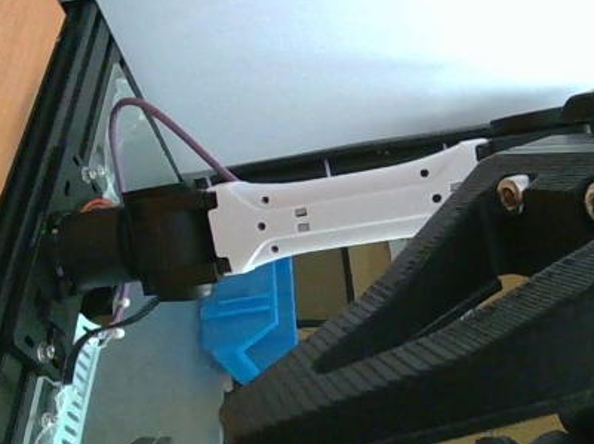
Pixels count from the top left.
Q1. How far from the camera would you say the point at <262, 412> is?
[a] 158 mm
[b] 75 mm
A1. [b] 75 mm

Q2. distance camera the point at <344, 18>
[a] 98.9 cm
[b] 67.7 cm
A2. [b] 67.7 cm

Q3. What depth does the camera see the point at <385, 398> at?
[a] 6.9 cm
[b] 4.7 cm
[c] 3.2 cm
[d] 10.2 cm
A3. [a] 6.9 cm

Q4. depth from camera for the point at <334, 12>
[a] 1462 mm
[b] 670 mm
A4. [b] 670 mm

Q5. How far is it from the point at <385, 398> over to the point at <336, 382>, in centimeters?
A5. 0.8 cm.

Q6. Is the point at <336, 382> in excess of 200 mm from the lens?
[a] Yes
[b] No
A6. [b] No

